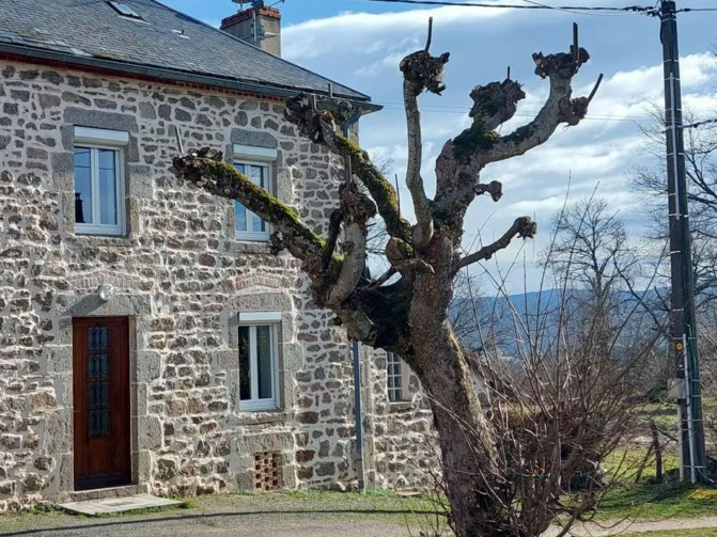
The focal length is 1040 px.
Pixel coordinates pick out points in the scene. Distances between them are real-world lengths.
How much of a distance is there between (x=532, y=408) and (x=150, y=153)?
7.11 m

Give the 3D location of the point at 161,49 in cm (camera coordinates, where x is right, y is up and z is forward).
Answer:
(-256, 286, 1327)

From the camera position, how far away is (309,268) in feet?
23.9

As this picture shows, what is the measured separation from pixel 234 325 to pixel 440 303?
651 cm

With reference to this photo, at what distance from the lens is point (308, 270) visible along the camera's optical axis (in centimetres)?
730

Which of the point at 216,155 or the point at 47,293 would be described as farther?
the point at 47,293

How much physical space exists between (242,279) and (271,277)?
0.50 metres

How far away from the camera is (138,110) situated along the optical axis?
41.2ft

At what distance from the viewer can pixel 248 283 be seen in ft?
44.2

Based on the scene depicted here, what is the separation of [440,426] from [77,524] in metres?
4.92

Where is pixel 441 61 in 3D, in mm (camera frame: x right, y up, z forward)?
(553, 1384, 6948)

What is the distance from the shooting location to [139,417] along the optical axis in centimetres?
1217

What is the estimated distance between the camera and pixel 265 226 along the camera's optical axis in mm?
13995

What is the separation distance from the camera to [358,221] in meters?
6.97

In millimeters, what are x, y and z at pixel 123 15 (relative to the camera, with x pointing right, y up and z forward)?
(-3252, 3512, 14033)

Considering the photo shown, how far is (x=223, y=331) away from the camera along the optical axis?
517 inches

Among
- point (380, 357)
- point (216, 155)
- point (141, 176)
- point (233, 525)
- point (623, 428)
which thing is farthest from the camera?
point (380, 357)

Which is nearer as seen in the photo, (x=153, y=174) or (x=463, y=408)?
(x=463, y=408)

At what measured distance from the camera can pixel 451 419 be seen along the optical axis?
704 centimetres

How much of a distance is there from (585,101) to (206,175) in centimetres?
277

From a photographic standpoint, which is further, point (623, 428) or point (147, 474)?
point (147, 474)

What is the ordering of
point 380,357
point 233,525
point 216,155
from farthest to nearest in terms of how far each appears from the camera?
point 380,357, point 233,525, point 216,155

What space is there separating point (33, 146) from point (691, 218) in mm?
21519
